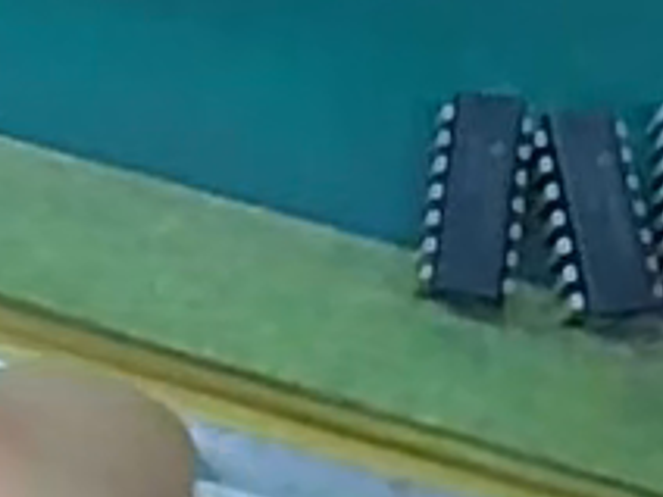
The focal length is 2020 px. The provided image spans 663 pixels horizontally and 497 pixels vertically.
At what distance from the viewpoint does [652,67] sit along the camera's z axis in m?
0.19

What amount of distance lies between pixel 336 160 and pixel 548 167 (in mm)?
19

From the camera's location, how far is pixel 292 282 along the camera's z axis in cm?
17.6

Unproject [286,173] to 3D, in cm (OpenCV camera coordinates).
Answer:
(-0.4, -0.7, 18.1)

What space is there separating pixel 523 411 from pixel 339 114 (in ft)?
0.10

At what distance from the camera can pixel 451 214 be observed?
0.17 metres

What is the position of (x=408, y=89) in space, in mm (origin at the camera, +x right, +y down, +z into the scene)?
(7, -15, 186)

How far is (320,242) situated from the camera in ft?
0.58

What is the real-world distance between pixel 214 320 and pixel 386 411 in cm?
1.6

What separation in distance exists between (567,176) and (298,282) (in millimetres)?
25

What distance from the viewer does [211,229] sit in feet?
0.58

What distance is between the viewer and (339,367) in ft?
0.57

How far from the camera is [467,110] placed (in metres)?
0.18

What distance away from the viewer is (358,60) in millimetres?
187

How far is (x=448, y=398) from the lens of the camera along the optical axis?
6.80 inches

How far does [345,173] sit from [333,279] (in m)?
0.01

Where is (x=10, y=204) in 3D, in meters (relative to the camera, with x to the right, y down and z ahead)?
(-0.028, -0.004, 0.176)
